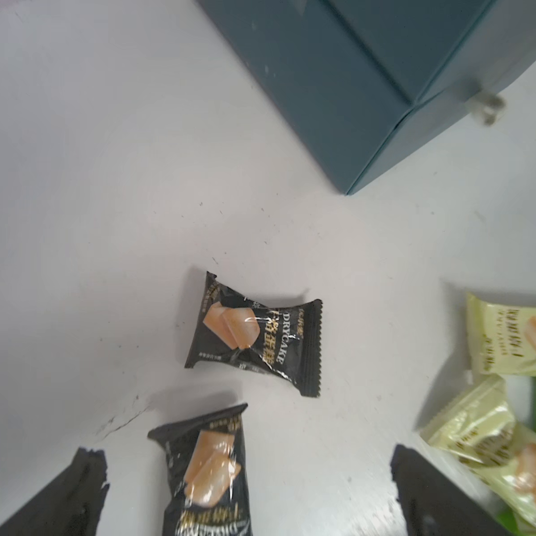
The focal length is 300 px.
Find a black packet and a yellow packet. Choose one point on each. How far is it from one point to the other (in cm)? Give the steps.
Black packet: at (278, 333), depth ~ 18.8 cm
Yellow packet: at (474, 429), depth ~ 18.6 cm
Offset across the image ~ 13.3 cm
Depth offset = 18.8 - 18.6 = 0.2 cm
Straight-line distance = sqrt(offset across the image**2 + depth offset**2) = sqrt(13.3**2 + 0.2**2) = 13.3 cm
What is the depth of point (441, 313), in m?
0.216
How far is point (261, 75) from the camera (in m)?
0.233
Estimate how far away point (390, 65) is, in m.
0.145
